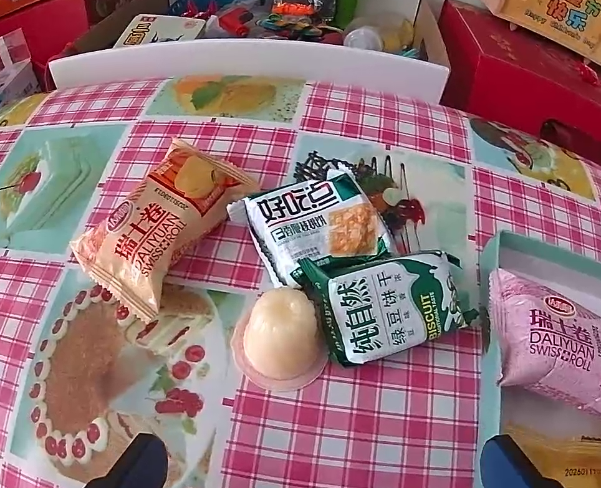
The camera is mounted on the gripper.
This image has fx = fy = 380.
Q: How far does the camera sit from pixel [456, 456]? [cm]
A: around 15.2 cm
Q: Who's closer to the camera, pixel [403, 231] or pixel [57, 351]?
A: pixel [57, 351]
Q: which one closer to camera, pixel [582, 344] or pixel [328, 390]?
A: pixel [582, 344]
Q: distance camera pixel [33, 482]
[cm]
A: around 13.1 cm
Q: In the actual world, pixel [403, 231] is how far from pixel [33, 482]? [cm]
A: around 25.4 cm
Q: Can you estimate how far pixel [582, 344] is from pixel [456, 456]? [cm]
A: around 8.1 cm
